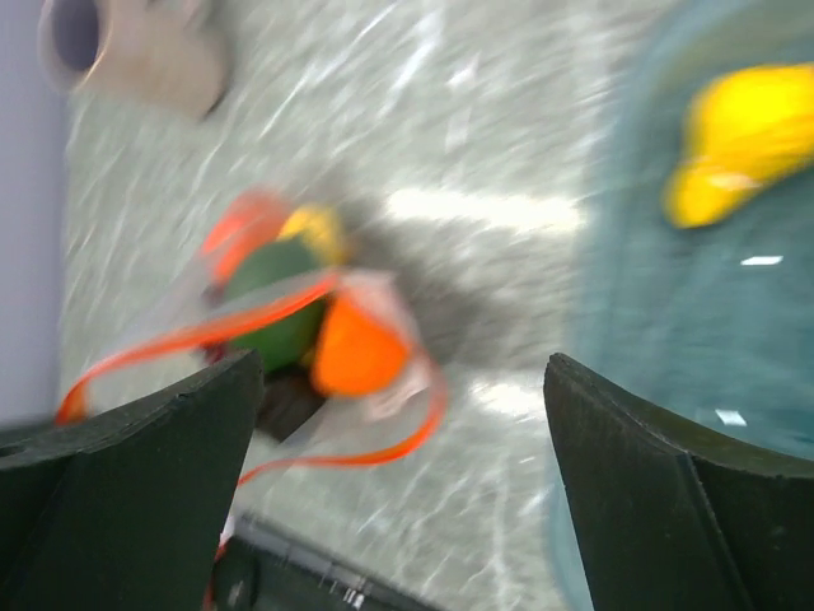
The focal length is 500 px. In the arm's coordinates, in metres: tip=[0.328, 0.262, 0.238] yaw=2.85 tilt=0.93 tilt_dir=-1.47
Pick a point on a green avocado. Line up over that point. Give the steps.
Green avocado: pixel (286, 340)
Going straight down, the gripper lands at: (562, 317)
Error right in the image ≈ -0.142 m
Error up in the image ≈ -0.011 m
Image right, in the arm's axes = (cos(yaw), sin(yaw)) = (cos(2.85), sin(2.85)) = (-0.958, 0.287)
Image up, in the arm's axes = (-sin(yaw), cos(yaw)) = (-0.287, -0.958)
Move = error right × image right + error up × image up = -0.142 × (-0.958, 0.287) + (-0.011) × (-0.287, -0.958) = (0.139, -0.030) m
New position = tip + move = (0.328, 0.262) + (0.139, -0.030) = (0.467, 0.232) m
Distance to move = √(0.139² + (-0.030)²) = 0.142 m
Lined up before the move (within 0.02 m)? 0.142 ≥ 0.02, so no
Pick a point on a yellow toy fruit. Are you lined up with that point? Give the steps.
Yellow toy fruit: pixel (751, 124)
Going straight down, the gripper lands at: (562, 317)
Error right in the image ≈ 0.103 m
Error up in the image ≈ 0.103 m
Image right, in the arm's axes = (cos(yaw), sin(yaw)) = (cos(2.85), sin(2.85)) = (-0.958, 0.287)
Image up, in the arm's axes = (-sin(yaw), cos(yaw)) = (-0.287, -0.958)
Move = error right × image right + error up × image up = 0.103 × (-0.958, 0.287) + 0.103 × (-0.287, -0.958) = (-0.128, -0.069) m
New position = tip + move = (0.328, 0.262) + (-0.128, -0.069) = (0.200, 0.193) m
Distance to move = √((-0.128)² + (-0.069)²) = 0.145 m
Lined up (within 0.02 m)? 0.145 ≥ 0.02, so no
